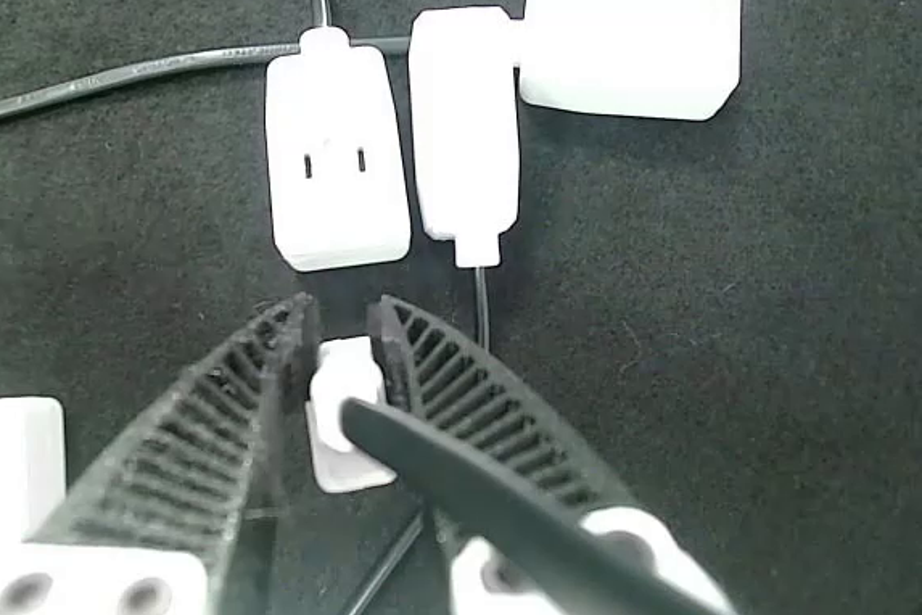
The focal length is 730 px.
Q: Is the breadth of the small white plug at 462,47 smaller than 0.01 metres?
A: No.
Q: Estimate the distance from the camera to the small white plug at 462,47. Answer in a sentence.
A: The small white plug at 462,47 sits about 0.157 metres away.
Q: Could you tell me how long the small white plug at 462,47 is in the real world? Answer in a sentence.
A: I'd put the small white plug at 462,47 at 0.056 metres.
